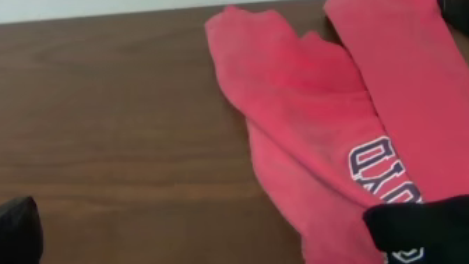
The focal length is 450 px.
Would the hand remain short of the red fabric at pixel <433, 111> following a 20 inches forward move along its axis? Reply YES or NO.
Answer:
NO
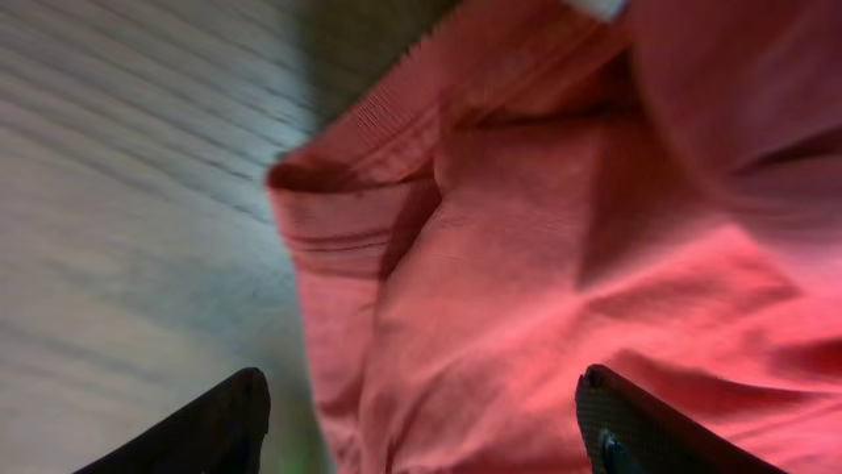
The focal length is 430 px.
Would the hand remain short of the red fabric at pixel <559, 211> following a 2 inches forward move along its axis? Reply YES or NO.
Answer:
NO
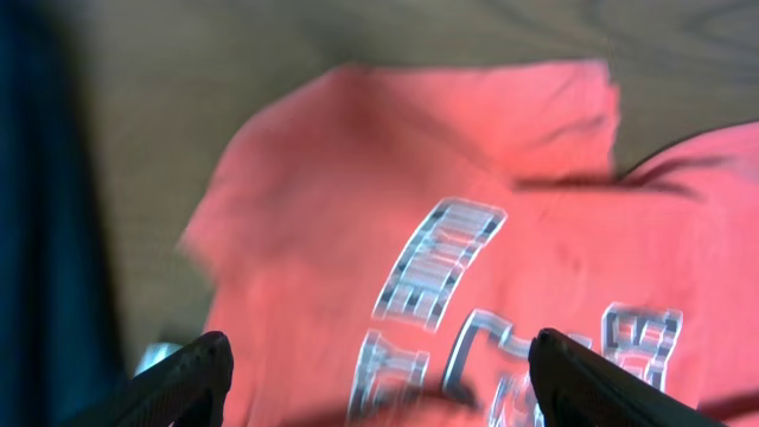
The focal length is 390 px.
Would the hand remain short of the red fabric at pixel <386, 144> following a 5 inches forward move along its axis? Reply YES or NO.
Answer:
YES
